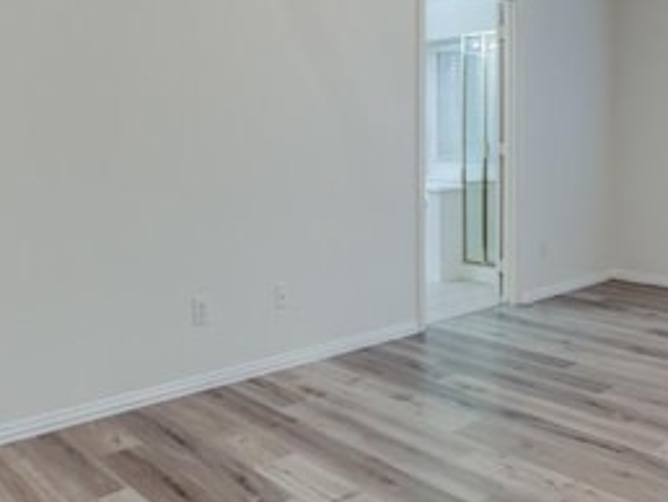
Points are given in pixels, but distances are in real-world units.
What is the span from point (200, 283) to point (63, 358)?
640 mm

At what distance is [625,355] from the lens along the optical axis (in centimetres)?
397

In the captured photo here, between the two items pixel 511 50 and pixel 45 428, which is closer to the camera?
pixel 45 428

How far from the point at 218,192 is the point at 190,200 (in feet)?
0.48

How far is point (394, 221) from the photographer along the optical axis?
4.40 m

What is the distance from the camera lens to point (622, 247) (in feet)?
19.3

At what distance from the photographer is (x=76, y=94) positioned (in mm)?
3248

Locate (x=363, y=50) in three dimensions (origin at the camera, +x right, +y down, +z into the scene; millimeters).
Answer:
(173, -1119, 4080)

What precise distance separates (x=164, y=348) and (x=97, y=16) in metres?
1.49

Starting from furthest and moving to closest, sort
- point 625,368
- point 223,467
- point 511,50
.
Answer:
point 511,50 → point 625,368 → point 223,467

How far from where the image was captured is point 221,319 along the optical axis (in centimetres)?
380

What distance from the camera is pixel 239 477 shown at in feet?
9.35

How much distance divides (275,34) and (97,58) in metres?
0.89

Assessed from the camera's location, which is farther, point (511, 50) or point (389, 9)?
point (511, 50)

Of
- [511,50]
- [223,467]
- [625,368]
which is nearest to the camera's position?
[223,467]

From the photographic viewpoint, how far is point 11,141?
313 cm

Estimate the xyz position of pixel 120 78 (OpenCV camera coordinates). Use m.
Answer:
(-0.90, -0.76, 3.34)

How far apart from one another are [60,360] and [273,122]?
141 cm

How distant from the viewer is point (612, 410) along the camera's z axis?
10.7ft

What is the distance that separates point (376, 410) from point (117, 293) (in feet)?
4.00

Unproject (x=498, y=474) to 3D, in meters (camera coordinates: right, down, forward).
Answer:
(0.59, 0.77, 2.73)

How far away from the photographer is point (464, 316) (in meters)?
4.87
